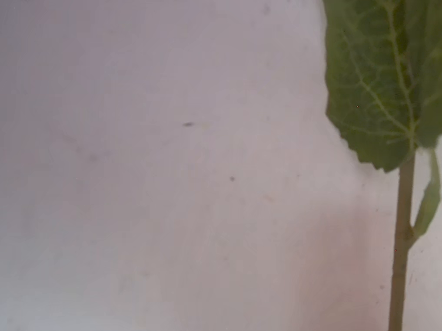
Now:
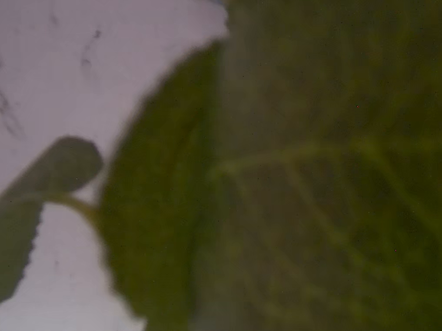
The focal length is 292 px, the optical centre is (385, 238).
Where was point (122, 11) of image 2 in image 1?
out of view
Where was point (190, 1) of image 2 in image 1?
out of view
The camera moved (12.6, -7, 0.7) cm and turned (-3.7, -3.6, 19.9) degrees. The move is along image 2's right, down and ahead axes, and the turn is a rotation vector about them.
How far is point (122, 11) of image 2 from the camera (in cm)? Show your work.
In image 1: out of view, so can't triangulate
Depth by eye ≈ 8.8 cm
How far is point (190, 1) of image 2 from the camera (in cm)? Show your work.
In image 1: out of view, so can't triangulate
Depth by eye ≈ 9.0 cm
